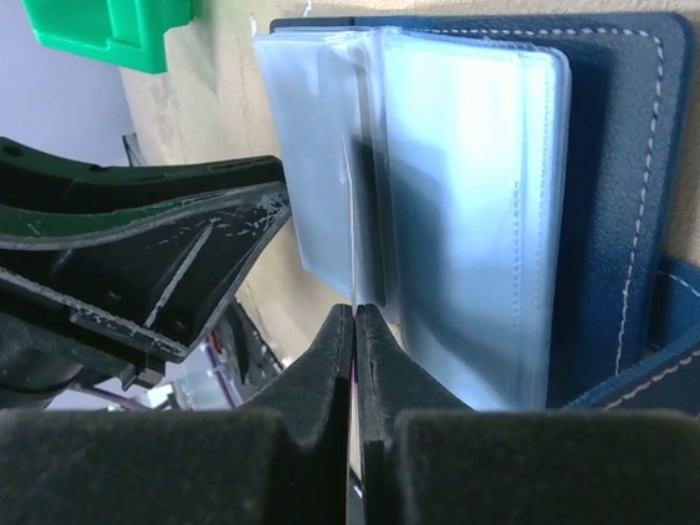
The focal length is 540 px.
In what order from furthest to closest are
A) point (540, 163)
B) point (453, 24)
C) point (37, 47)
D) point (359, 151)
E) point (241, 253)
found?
point (37, 47)
point (241, 253)
point (359, 151)
point (453, 24)
point (540, 163)

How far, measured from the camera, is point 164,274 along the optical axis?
21.4 cm

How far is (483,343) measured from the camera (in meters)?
0.13

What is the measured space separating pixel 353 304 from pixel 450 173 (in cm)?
6.9

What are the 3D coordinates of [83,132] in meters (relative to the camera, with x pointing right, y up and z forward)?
(-0.325, 0.159, 0.661)

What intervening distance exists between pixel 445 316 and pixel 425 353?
1.9cm

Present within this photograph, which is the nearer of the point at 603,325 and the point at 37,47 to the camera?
the point at 603,325

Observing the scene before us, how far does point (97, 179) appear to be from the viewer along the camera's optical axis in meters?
0.23

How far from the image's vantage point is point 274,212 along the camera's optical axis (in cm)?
22.1

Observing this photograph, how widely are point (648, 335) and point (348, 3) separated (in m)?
0.12

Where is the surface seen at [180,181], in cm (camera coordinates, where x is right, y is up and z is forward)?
(-7.1, 3.4, 22.8)

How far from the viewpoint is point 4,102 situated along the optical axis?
1.976 feet

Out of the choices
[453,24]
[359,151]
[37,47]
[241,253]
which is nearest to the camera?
[453,24]

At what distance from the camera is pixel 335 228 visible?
0.18 metres

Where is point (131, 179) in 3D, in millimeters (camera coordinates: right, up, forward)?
(-93, 35, 230)

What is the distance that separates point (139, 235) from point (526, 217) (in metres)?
0.15

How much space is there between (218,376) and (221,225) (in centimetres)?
39.3

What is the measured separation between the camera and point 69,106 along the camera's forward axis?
0.64m

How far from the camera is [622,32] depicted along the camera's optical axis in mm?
87

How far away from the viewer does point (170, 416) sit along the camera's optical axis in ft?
0.12

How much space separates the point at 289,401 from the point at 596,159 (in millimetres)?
69

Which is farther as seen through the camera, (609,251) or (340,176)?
(340,176)

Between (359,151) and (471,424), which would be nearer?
(471,424)
